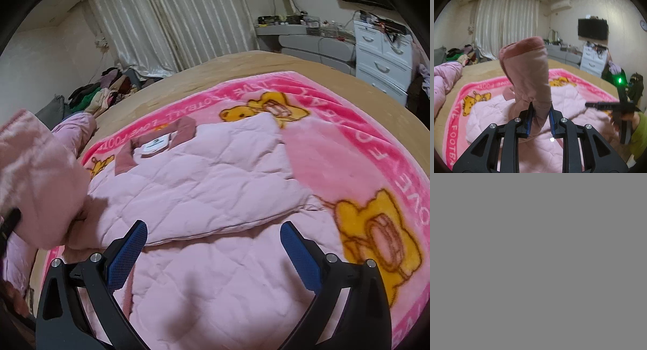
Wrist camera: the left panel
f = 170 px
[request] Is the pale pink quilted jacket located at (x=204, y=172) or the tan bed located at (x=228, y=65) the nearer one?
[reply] pale pink quilted jacket
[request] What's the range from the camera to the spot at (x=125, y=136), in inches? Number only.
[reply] 22.7
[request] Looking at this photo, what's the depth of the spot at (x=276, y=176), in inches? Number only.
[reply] 7.7
